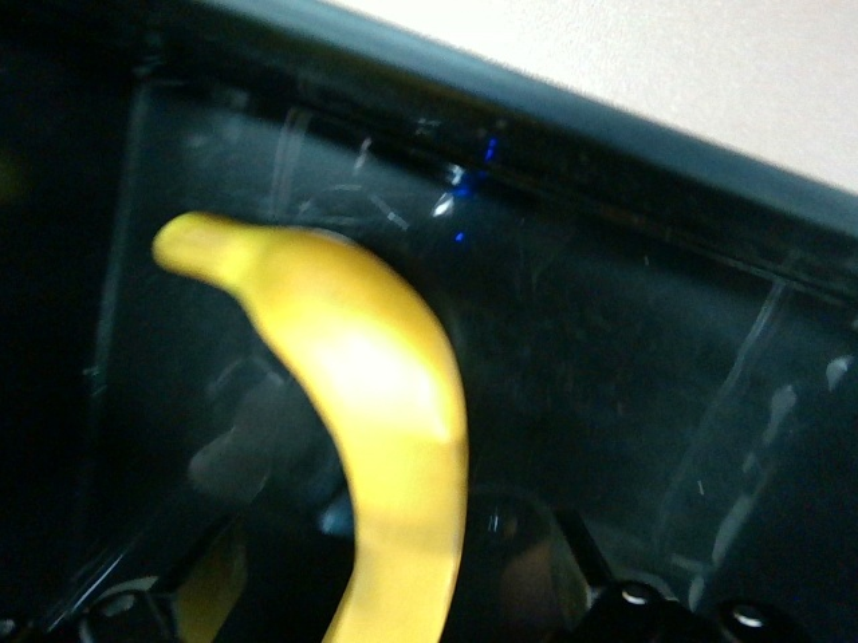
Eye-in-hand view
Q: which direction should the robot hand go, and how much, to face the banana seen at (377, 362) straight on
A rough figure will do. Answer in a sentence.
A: The sideways and vertical offset from the gripper's axis to the banana seen at (377, 362) is 4 millimetres to the left and 56 millimetres up.
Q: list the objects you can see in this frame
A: A banana, a scuffed black tray or bin, parts of the gripper at the bottom edge, and a pale surface in the top right corner.
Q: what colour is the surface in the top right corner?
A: It's a pale, pinkish white.
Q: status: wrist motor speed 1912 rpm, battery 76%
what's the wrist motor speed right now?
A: 1912 rpm
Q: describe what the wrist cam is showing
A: A slightly blurry close-up of a curved yellow banana in a scuffed black tray, with gripper parts along the bottom edge and a pale surface beyond the tray's rim.
